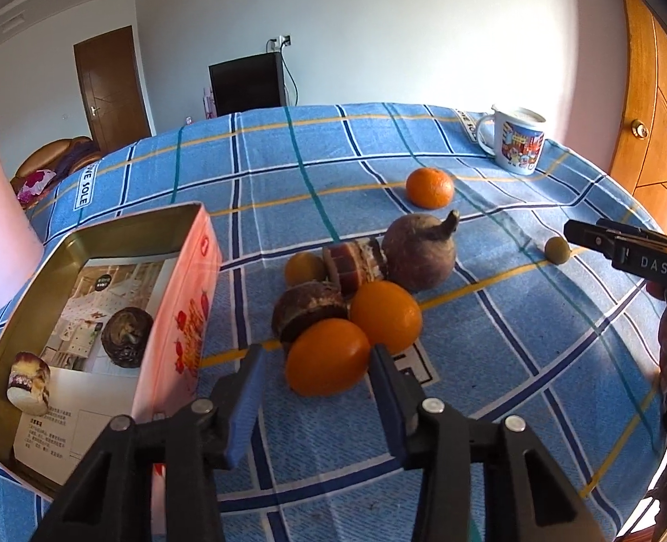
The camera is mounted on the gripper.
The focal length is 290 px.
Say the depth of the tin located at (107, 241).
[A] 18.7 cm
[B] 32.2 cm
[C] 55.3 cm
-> [A]
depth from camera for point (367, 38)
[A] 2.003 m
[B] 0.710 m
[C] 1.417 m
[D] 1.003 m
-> [D]
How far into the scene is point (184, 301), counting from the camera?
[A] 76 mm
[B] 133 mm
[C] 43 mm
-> [B]
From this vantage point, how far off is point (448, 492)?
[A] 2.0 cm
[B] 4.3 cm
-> [B]
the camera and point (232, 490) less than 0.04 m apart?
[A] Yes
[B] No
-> [B]
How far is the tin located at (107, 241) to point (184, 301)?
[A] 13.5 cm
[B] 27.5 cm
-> [A]
